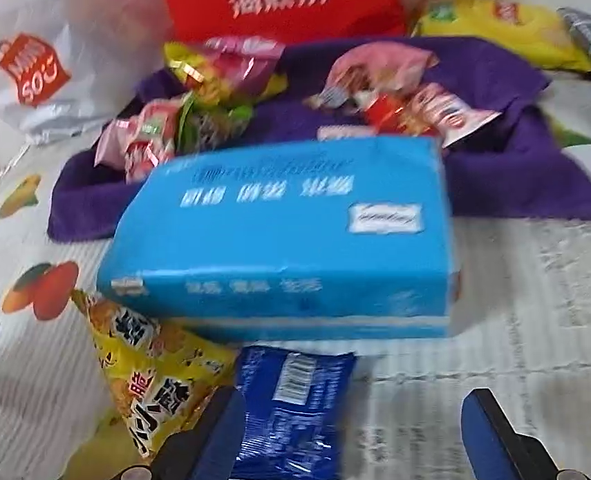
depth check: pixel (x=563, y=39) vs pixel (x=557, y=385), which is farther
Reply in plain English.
Looking at pixel (x=563, y=39) and pixel (x=557, y=385), the one further back is pixel (x=563, y=39).
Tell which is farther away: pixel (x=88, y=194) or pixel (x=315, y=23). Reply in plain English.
Between pixel (x=88, y=194) and pixel (x=315, y=23), the greater distance from the camera belongs to pixel (x=315, y=23).
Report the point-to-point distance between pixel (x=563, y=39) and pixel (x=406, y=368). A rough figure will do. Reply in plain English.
The real-world distance between pixel (x=563, y=39) and pixel (x=406, y=368) is approximately 376 mm.
